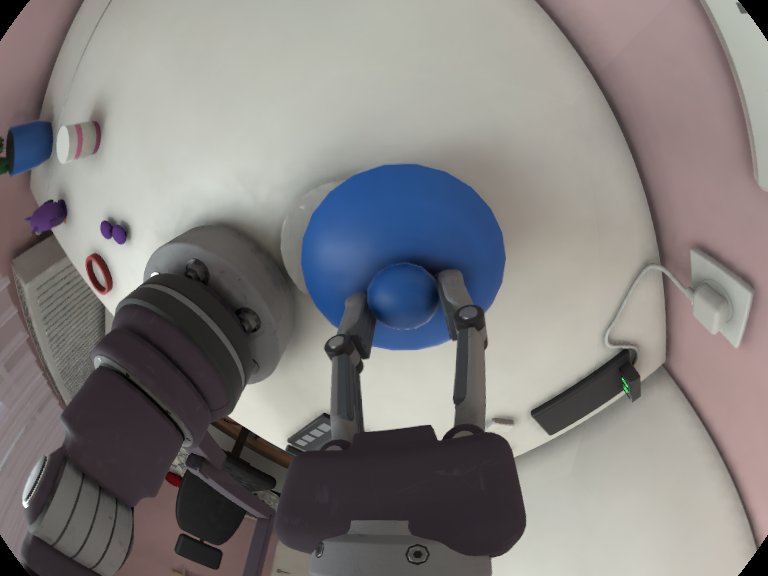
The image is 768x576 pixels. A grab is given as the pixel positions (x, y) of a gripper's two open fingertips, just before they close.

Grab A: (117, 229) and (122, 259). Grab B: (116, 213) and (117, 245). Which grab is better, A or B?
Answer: B

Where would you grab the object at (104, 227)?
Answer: [[114, 209], [122, 251]]

